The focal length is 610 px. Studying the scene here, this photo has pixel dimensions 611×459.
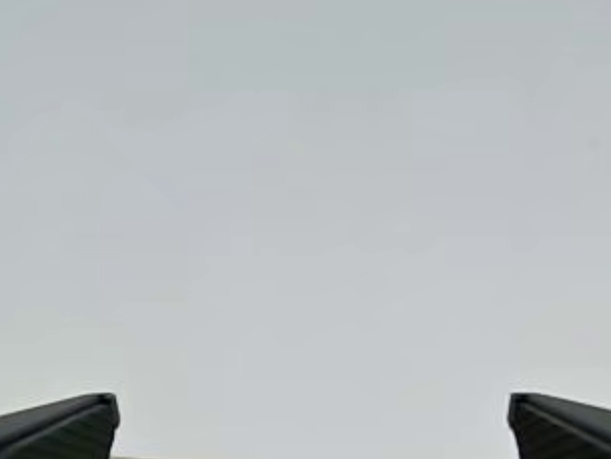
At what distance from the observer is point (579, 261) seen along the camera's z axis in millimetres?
677

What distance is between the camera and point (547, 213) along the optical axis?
0.694 meters

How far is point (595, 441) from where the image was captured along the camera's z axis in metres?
0.069

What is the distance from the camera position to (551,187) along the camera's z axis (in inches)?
27.50

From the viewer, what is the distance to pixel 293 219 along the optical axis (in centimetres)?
75.5

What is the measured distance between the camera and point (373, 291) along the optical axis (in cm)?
72.0

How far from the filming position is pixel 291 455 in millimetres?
710

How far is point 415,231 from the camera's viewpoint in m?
0.722

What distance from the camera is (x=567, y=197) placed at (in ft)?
2.272
